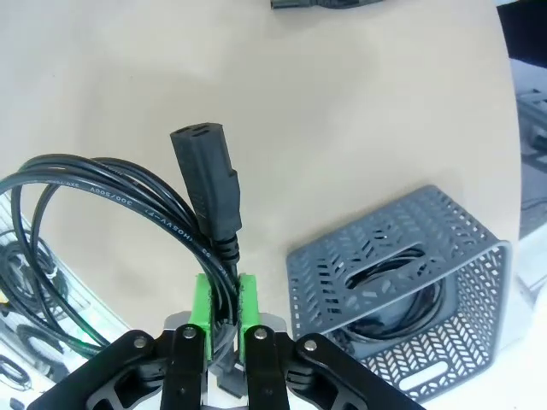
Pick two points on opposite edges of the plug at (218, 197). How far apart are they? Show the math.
Real size: about 1.9 cm
Edges: (193, 206), (240, 191)
Apparent size = sqrt((240 - 193)^2 + (206 - 191)^2) = 49 px
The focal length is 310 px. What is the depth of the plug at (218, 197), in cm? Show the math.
Distance = focal length * real size / apparent size = 310 * 1.9 / 49 = 12.0 cm
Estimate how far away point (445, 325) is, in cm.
45.3
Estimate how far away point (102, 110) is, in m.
0.25
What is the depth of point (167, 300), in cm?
38.3
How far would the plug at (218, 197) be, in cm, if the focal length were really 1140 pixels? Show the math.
Distance = focal length * real size / apparent size = 1140 * 1.9 / 49 = 44.2 cm
